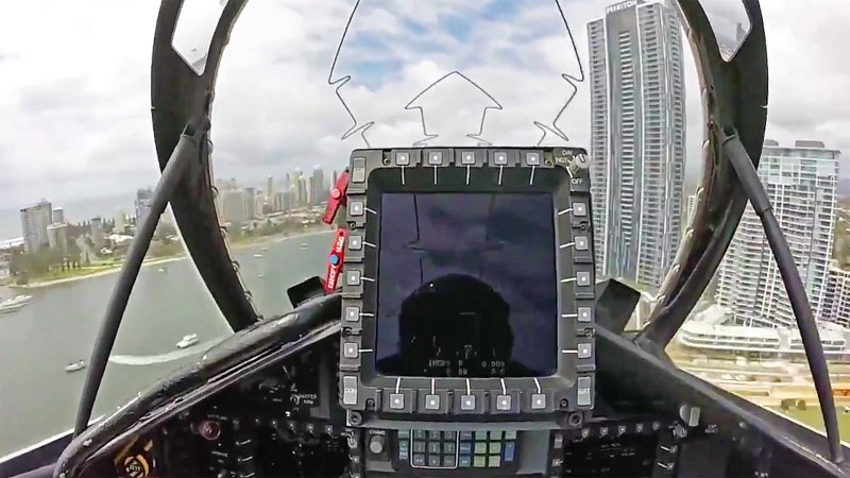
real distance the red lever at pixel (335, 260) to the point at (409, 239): 13.0 cm
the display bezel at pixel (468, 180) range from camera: 86.7 cm
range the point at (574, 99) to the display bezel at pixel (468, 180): 20.4 cm
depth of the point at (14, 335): 104.4 cm
